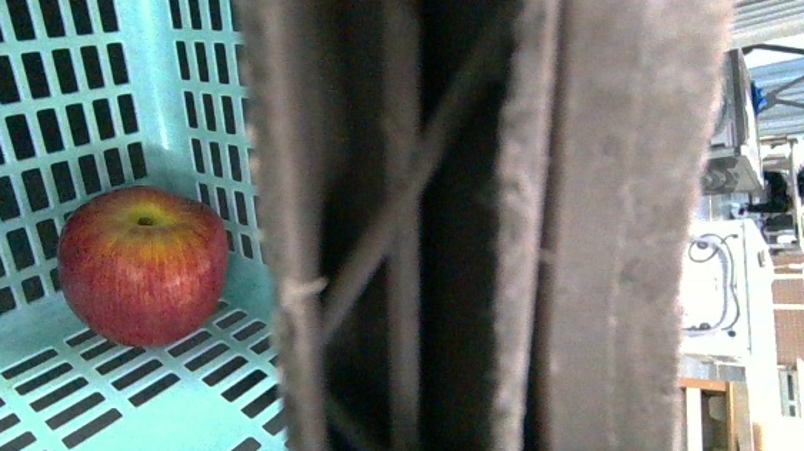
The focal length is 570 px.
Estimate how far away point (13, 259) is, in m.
0.27
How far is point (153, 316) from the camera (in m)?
0.26
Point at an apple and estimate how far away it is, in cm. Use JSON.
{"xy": [143, 264], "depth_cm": 25.5}
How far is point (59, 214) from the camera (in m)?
0.28
